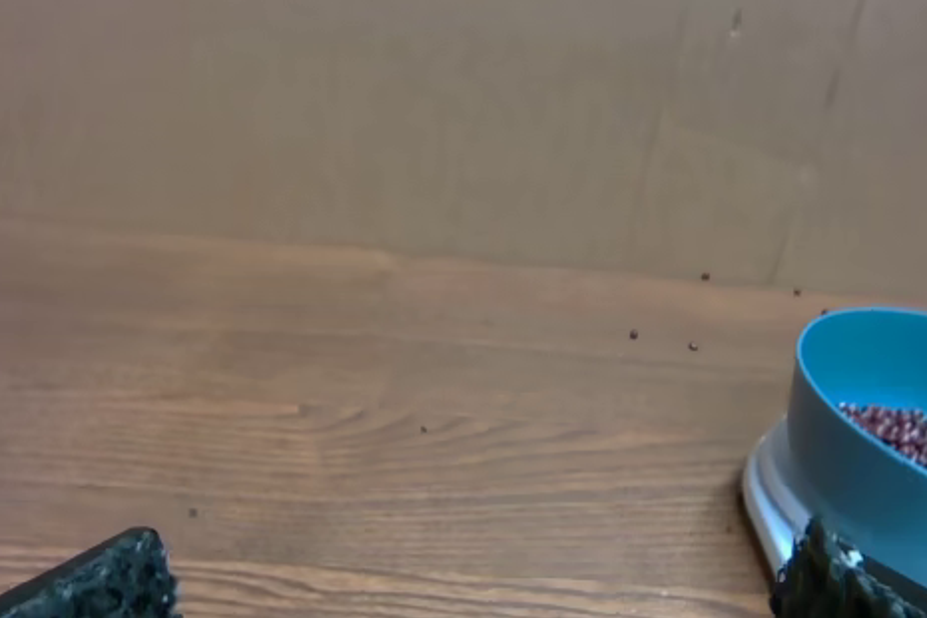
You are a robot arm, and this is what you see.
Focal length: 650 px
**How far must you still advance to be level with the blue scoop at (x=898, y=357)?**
Roughly 24.6 centimeters

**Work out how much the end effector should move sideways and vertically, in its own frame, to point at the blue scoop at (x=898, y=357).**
22.6 centimeters to the right and 9.6 centimeters down

